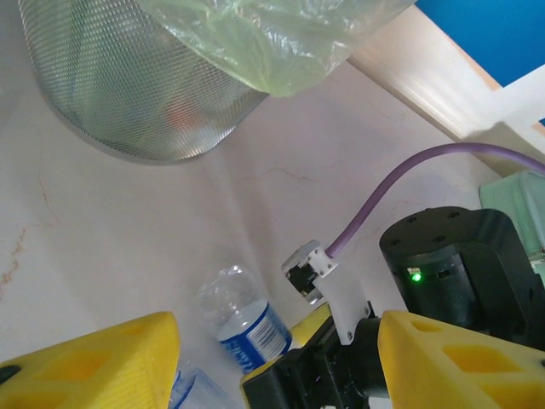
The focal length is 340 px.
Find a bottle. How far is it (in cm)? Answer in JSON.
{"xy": [243, 321], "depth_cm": 29.0}
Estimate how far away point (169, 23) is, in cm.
16.5
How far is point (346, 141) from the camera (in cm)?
53.3
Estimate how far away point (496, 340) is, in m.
0.07
